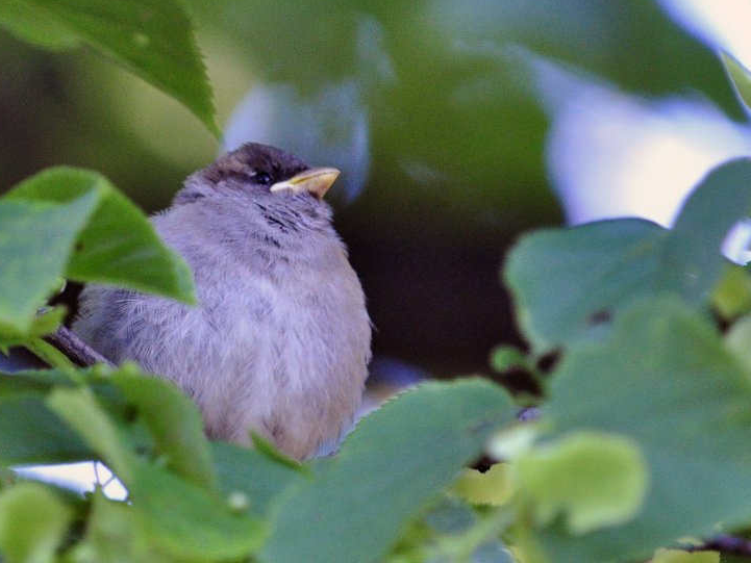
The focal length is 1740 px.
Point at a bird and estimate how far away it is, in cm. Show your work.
Pixel: (251, 305)
Edge pixels: (220, 158), (282, 452)
Size in the image = √((282 − 220)² + (452 − 158)²) = 300 px
True size ≈ 7.0 cm
Depth = focal length × true size ÷ size in the image = 1740 × 7.0 ÷ 300 = 40.6 cm
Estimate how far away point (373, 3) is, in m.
0.489
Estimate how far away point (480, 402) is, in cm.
22.0
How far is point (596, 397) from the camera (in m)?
0.208
